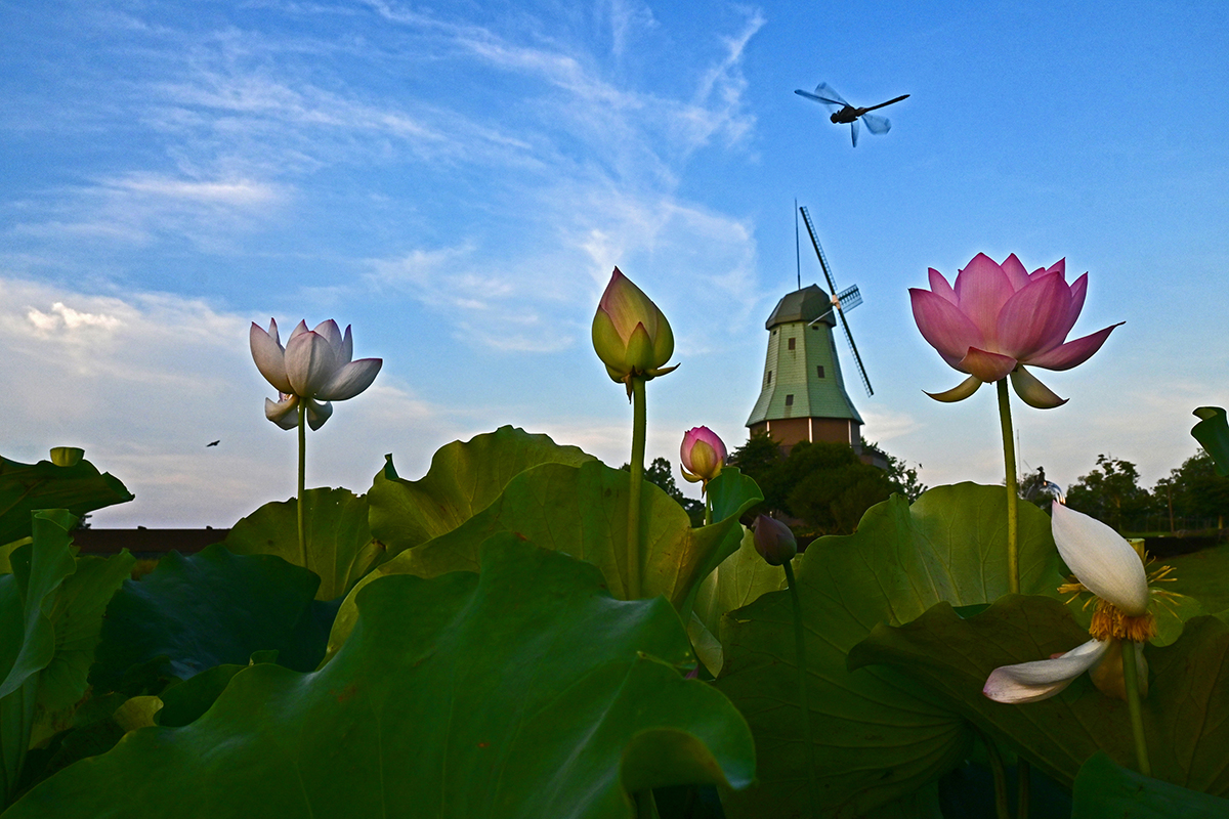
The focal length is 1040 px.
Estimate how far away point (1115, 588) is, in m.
0.893
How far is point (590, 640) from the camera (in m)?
0.786
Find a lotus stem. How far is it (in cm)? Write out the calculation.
Pixel: (634, 491)
Edges: (632, 599), (639, 379)
Span in pixels = √((639 − 632)² + (599 − 379)²) = 220 px
Physical span ≈ 22.4 cm
Depth = focal length × physical span ÷ span in pixels = 1040 × 22.4 ÷ 220 = 105.9 cm
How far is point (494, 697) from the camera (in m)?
0.774
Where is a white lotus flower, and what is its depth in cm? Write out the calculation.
Pixel: (1110, 614)
Edges: (1053, 695), (1122, 537)
Span in pixels = √((1122 − 1053)² + (695 − 537)²) = 172 px
Physical span ≈ 15.1 cm
Depth = focal length × physical span ÷ span in pixels = 1040 × 15.1 ÷ 172 = 91.3 cm
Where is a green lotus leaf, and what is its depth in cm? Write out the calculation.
Pixel: (580, 534)
Edges: (348, 597), (757, 501)
Span in pixels = √((757 − 348)² + (597 − 501)²) = 420 px
Physical span ≈ 43.1 cm
Depth = focal length × physical span ÷ span in pixels = 1040 × 43.1 ÷ 420 = 106.7 cm
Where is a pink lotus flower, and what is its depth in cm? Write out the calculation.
Pixel: (1006, 325)
Edges: (915, 312), (1106, 337)
Span in pixels = √((1106 − 915)² + (337 − 312)²) = 193 px
Physical span ≈ 22.3 cm
Depth = focal length × physical span ÷ span in pixels = 1040 × 22.3 ÷ 193 = 120.2 cm
